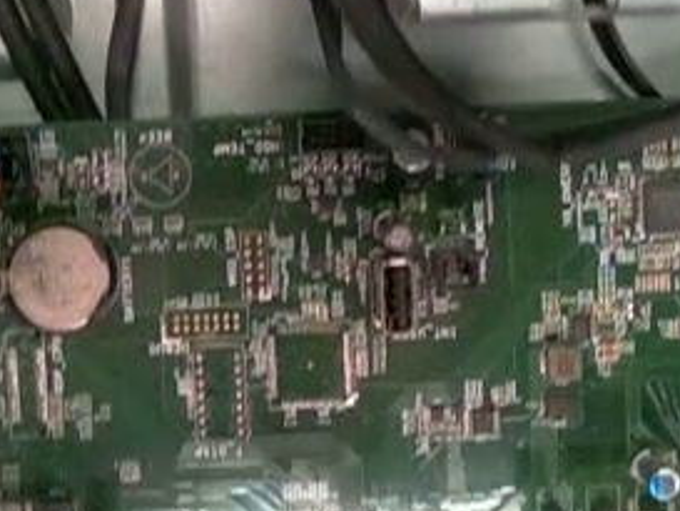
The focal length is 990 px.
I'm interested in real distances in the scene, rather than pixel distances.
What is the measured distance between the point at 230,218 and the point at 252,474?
52mm

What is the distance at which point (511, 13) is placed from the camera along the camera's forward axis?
0.117 m

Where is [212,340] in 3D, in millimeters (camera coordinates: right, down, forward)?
(-26, 17, 200)

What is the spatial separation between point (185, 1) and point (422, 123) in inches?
2.23

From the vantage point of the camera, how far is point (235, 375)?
20.1 centimetres

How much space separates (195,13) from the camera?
20.6cm

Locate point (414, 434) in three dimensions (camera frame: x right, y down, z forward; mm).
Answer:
(15, 36, 206)

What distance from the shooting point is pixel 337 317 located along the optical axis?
0.661ft

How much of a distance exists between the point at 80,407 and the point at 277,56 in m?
0.083

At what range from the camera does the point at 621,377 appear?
208 mm

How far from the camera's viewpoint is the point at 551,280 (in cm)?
20.4

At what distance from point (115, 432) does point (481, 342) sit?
76mm

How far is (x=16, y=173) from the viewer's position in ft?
0.585

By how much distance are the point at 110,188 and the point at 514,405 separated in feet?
0.304

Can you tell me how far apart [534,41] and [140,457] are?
119mm

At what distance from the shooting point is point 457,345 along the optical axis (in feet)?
0.670

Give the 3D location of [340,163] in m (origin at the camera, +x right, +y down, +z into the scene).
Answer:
(0.000, -0.019, 0.198)

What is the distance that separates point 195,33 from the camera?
0.206 m
